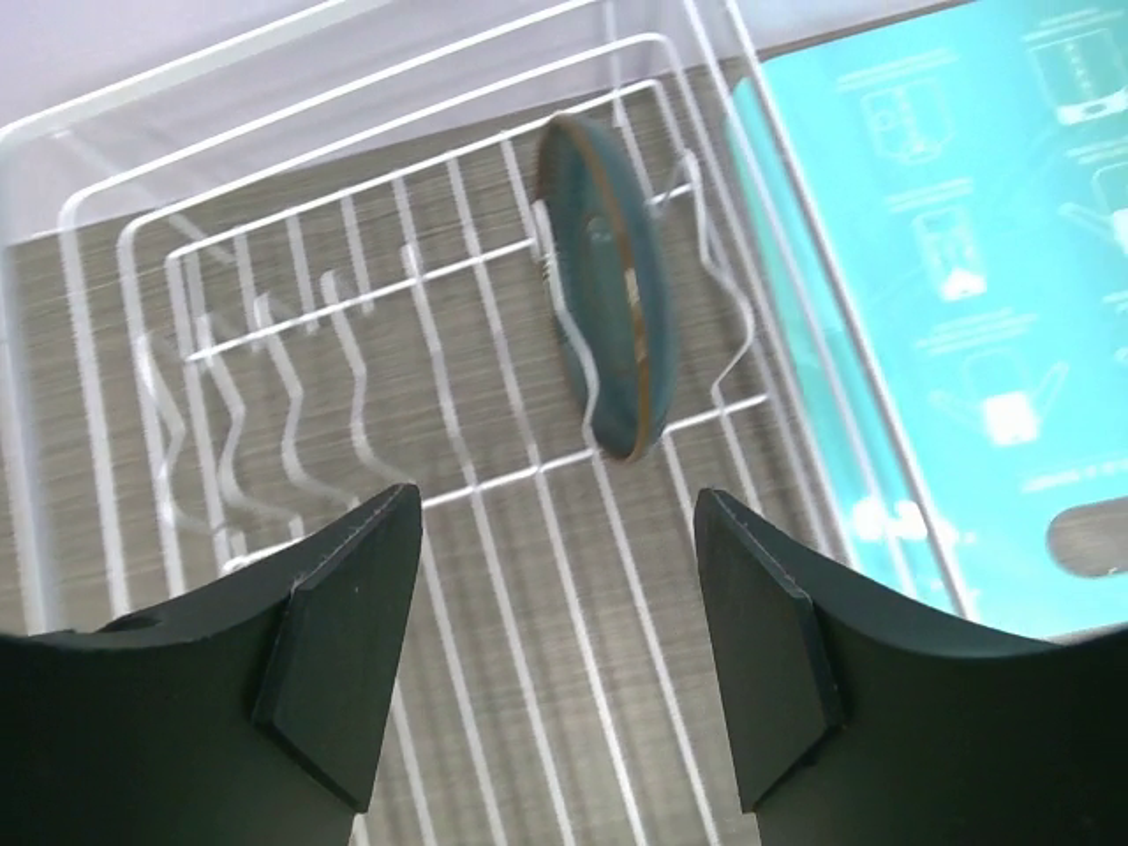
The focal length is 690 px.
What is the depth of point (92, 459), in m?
0.38
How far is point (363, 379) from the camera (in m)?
0.36
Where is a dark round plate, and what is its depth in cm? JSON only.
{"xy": [596, 281], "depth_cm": 27.1}
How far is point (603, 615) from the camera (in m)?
0.33
